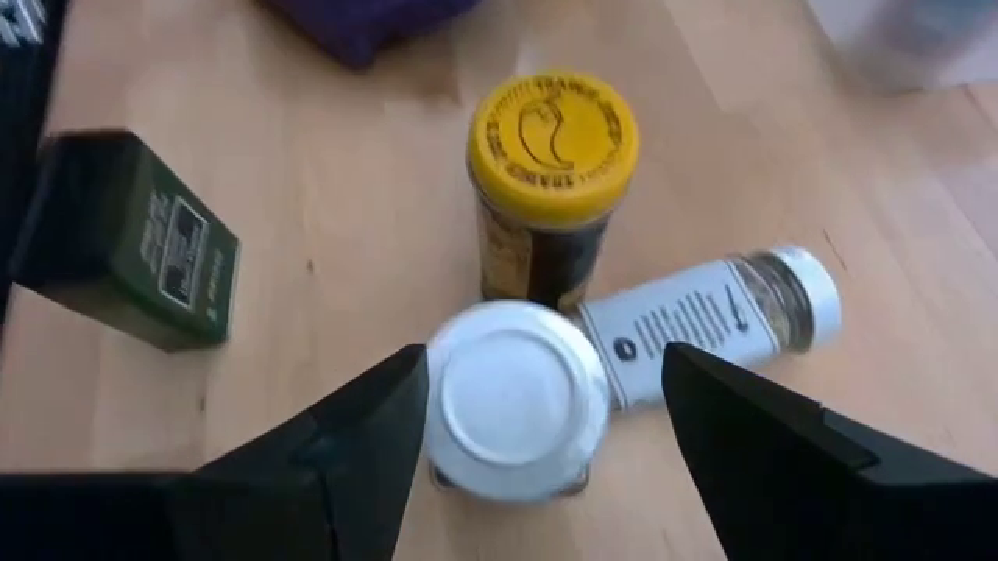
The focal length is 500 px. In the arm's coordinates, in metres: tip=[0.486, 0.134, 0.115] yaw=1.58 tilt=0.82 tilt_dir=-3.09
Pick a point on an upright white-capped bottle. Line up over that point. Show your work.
Upright white-capped bottle: pixel (515, 396)
Spot straight below the gripper: (546, 374)
Gap right in the image: about -0.007 m
Gap up in the image: about -0.006 m
Image right, in the arm's axes = (cos(yaw), sin(yaw)) = (cos(1.58), sin(1.58)) = (-0.009, 1.000)
Image up, in the arm's axes = (-sin(yaw), cos(yaw)) = (-1.000, -0.009)
Move = gap right * image right + gap up * image up = -0.007 * (-0.009, 1.000) + (-0.006) * (-1.000, -0.009) = (0.006, -0.007) m
New position = tip + move = (0.486, 0.134) + (0.006, -0.007) = (0.492, 0.127) m
Length of the move = sqrt(0.006^2 + (-0.007)^2) = 0.009 m
Lined up before moving (within 0.02 m)? 0.009 < 0.02, so yes
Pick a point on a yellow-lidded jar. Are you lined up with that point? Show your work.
Yellow-lidded jar: pixel (555, 172)
Spot straight below the gripper: (546, 374)
Gap right in the image: about 0.004 m
Gap up in the image: about 0.054 m
Image right, in the arm's axes = (cos(yaw), sin(yaw)) = (cos(1.58), sin(1.58)) = (-0.009, 1.000)
Image up, in the arm's axes = (-sin(yaw), cos(yaw)) = (-1.000, -0.009)
Move = gap right * image right + gap up * image up = 0.004 * (-0.009, 1.000) + 0.054 * (-1.000, -0.009) = (-0.054, 0.004) m
New position = tip + move = (0.486, 0.134) + (-0.054, 0.004) = (0.432, 0.138) m
Length of the move = sqrt((-0.054)^2 + 0.004^2) = 0.054 m
Lined up (within 0.02 m)? 0.054 >= 0.02, so no
